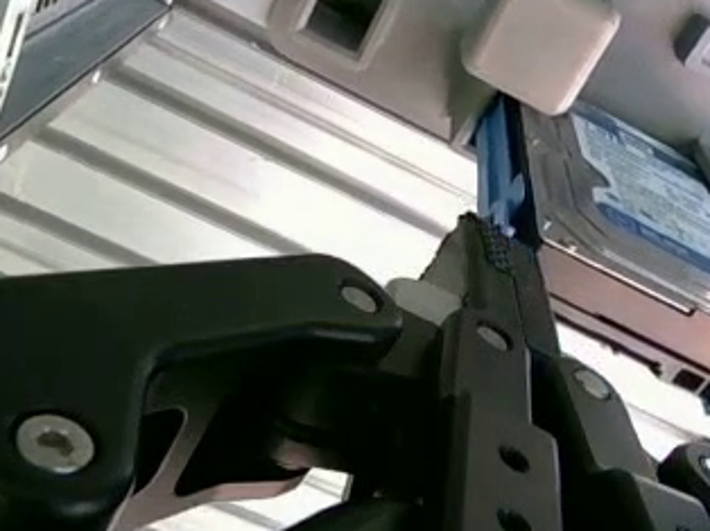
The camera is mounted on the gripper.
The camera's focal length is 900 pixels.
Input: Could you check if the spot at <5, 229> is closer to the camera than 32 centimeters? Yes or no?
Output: No.
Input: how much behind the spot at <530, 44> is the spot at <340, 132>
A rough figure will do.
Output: 17 centimeters.
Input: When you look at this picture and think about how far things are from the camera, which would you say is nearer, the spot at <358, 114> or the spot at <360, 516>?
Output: The spot at <360, 516>.
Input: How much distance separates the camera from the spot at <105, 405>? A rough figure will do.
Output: 8 centimeters.
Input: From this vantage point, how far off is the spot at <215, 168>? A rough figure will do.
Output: 39 centimeters.
